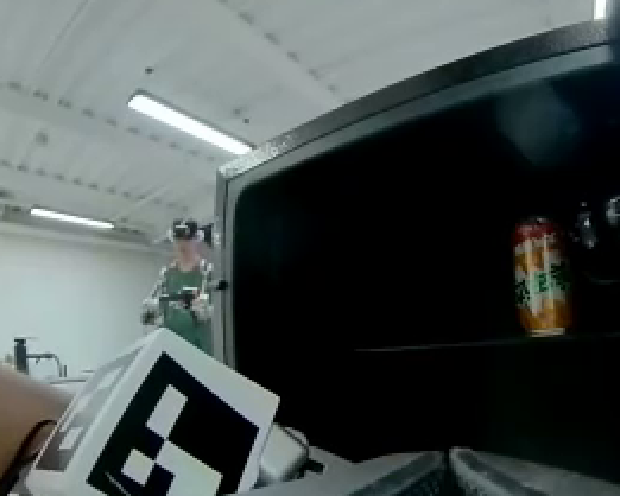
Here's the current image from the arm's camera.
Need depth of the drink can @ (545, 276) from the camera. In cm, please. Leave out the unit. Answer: 28.9
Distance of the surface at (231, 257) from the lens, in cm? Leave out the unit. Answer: 33.1
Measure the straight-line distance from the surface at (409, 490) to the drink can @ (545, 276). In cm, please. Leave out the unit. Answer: 29.3
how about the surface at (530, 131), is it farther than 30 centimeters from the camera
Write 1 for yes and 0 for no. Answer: 0
